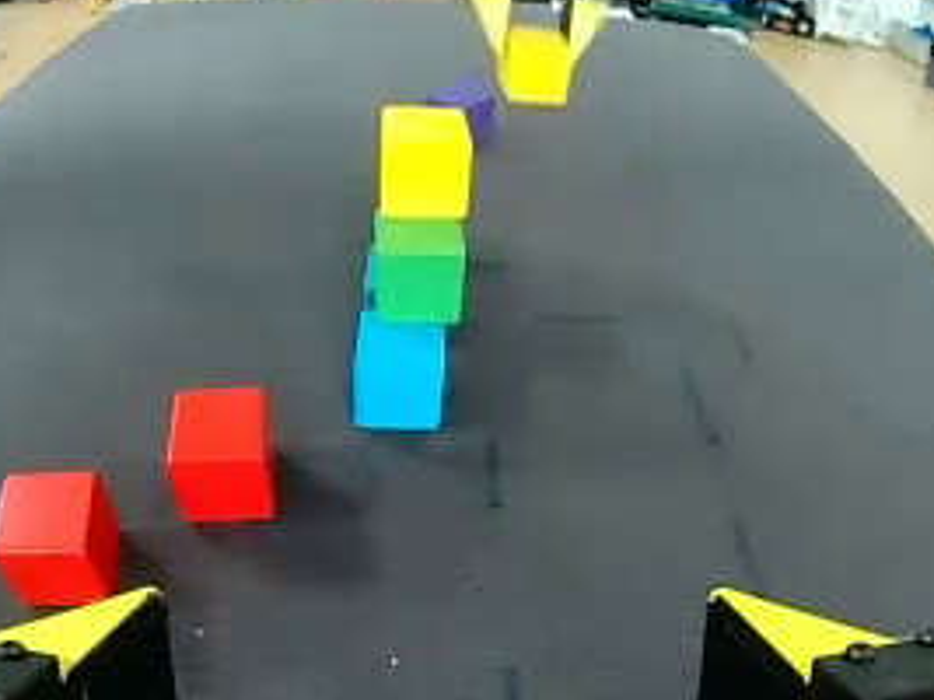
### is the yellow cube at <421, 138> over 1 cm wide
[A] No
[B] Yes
[B] Yes

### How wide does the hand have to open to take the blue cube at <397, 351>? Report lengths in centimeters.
3.0 cm

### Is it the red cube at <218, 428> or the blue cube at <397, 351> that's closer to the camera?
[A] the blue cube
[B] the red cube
[B] the red cube

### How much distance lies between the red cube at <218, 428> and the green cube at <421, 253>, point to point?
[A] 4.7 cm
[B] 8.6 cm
[B] 8.6 cm

